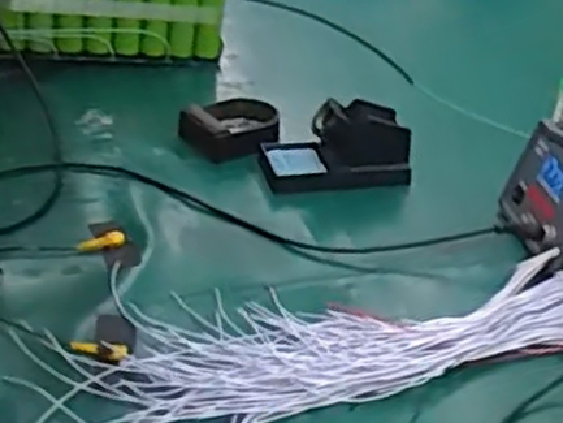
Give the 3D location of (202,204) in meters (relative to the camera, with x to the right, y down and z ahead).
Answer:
(-0.075, -0.006, 0.875)

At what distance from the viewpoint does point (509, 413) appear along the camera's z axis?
0.67m

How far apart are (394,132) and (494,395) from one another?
1.025ft

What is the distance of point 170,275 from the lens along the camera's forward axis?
0.76 metres

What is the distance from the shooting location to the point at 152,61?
3.613 feet

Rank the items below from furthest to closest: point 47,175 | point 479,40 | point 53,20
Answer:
point 479,40 → point 53,20 → point 47,175

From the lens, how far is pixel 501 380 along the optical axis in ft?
2.31

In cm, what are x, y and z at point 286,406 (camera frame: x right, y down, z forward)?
(0.4, 13.8, 65.7)

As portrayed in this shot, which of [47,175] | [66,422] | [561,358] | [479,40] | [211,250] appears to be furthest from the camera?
[479,40]

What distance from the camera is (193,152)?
3.118 feet

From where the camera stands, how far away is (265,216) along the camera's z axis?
863mm

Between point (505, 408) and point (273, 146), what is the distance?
1.245ft

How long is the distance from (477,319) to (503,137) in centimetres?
40.2

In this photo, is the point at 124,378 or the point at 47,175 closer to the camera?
the point at 124,378

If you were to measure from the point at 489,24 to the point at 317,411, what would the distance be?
137.3cm

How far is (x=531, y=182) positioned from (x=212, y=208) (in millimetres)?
303

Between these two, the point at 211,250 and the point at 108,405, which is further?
the point at 211,250

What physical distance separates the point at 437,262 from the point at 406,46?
1.14 meters

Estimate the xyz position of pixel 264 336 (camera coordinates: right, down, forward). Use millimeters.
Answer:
(-13, 96, 710)

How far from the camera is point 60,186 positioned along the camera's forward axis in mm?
869

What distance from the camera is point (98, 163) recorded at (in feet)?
3.01

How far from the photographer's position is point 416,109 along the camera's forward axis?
1117mm

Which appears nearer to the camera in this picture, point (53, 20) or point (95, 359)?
point (95, 359)
